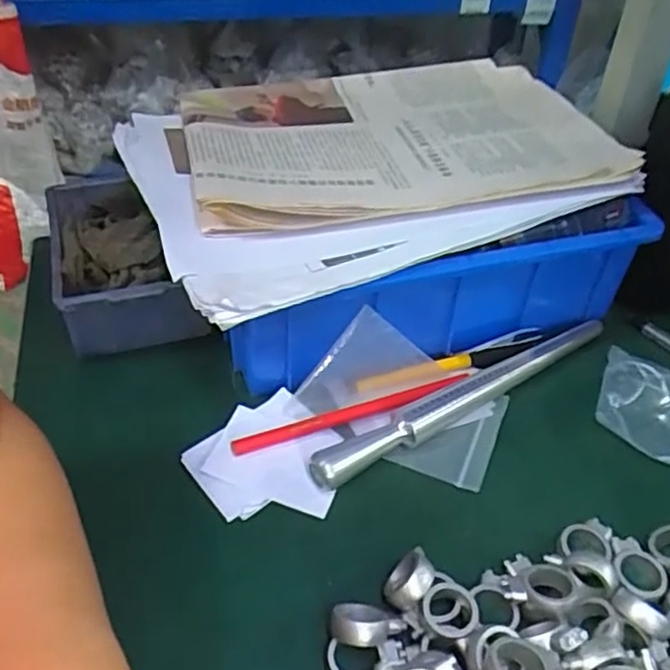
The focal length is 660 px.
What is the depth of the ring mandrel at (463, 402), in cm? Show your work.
Edges: (312, 478), (602, 328)
Real size ≈ 20.3 cm
Size in pixels = √((602 - 312)² + (478 - 328)²) = 326 px
Depth = focal length × real size / size in pixels = 660 × 20.3 / 326 = 41.1 cm
